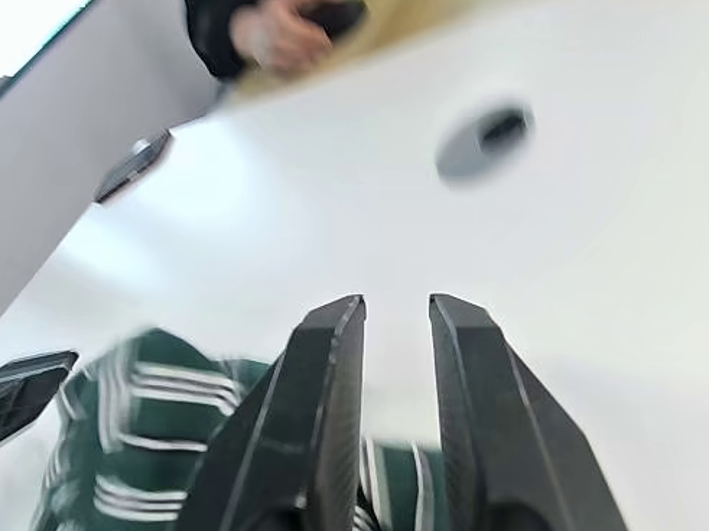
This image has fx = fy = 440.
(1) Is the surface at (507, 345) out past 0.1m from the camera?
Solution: no
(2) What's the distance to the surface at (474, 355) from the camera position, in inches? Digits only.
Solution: 2.7
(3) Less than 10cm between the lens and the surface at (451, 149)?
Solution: no
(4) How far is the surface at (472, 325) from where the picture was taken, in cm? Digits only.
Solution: 7.4
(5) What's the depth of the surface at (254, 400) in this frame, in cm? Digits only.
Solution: 6.4
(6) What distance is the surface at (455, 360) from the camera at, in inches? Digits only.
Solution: 2.7
